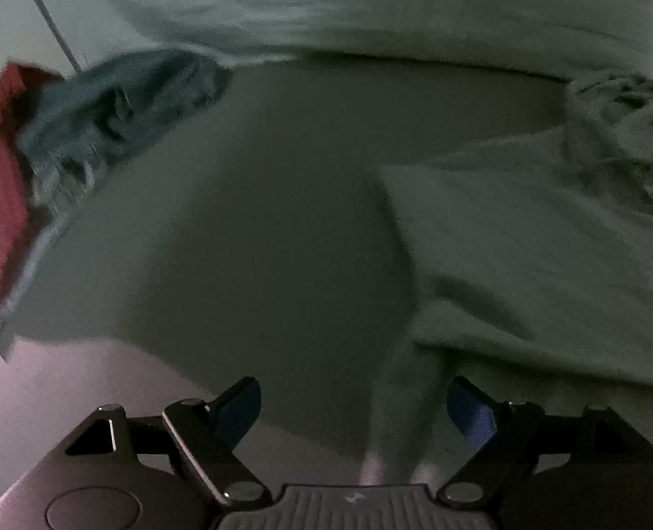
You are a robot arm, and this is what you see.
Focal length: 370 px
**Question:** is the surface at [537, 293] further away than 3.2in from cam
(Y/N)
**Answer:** Y.

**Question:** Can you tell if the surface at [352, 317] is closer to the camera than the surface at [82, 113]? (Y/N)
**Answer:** Y.

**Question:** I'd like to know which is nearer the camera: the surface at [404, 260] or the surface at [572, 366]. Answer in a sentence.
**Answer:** Comparing how far the surface at [404, 260] and the surface at [572, 366] are from the camera, the nearer is the surface at [572, 366].

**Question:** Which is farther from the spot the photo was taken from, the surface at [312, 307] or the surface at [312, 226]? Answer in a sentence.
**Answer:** In this photo, of the surface at [312, 307] and the surface at [312, 226], the more distant one is the surface at [312, 226].

